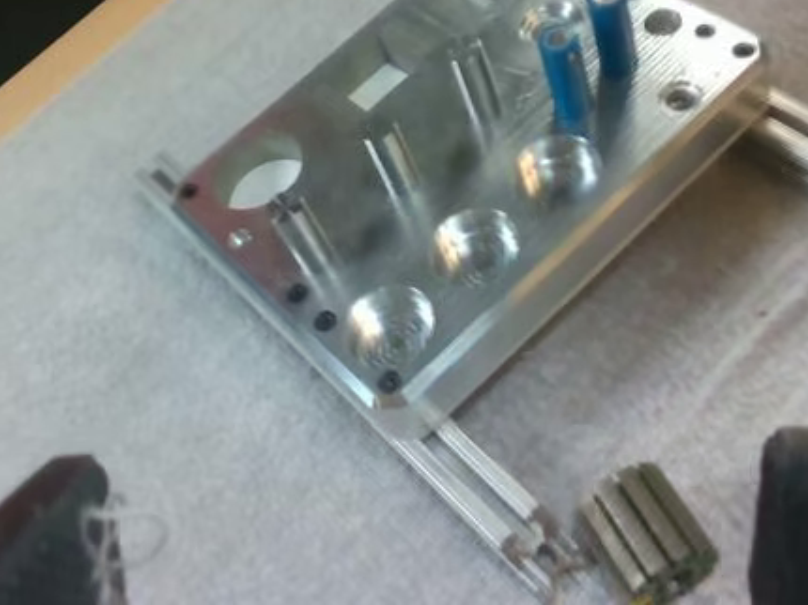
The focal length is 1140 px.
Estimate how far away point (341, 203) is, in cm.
54.1
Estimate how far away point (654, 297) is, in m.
0.528
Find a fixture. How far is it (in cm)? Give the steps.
Location: (324, 173)
Edges: (337, 390), (714, 13)
Size in pixels = √((714 - 337)² + (390 - 13)²) = 533 px
Real size ≈ 25.1 cm
Distance = focal length · real size / size in pixels = 1140 · 25.1 / 533 = 53.7 cm
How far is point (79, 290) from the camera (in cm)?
63.4
